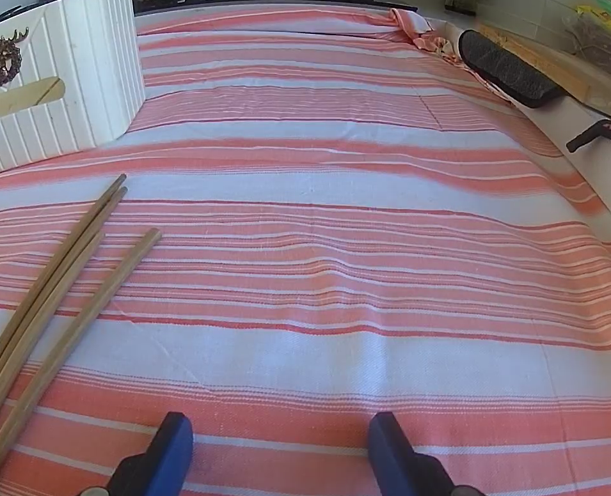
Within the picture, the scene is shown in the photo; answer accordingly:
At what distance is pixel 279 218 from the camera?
194 millimetres

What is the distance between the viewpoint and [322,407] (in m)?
0.120

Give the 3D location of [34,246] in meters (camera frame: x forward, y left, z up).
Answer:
(0.178, 0.146, 0.007)

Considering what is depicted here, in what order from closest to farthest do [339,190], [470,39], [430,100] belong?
[339,190] < [430,100] < [470,39]

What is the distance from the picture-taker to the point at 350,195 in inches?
8.31

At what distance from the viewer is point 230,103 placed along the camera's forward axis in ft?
1.027

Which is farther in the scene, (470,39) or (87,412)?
(470,39)

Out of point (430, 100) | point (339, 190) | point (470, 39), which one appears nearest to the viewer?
point (339, 190)

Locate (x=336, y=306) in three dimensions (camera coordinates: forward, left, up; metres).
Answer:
(0.153, -0.012, -0.023)

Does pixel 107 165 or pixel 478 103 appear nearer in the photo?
pixel 107 165

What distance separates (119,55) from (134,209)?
154 millimetres

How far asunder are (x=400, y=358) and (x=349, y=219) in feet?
0.267

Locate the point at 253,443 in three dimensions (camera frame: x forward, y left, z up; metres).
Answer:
(0.110, 0.016, -0.060)

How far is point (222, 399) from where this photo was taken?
0.121 m

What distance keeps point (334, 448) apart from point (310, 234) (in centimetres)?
10.2

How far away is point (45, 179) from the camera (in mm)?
232

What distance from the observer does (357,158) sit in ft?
0.795

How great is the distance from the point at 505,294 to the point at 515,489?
3.46 inches

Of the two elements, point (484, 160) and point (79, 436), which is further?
point (484, 160)

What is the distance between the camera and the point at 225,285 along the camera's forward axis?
0.160 m

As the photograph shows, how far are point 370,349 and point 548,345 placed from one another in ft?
0.263

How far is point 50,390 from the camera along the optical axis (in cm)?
11.7

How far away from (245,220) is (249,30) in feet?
1.643
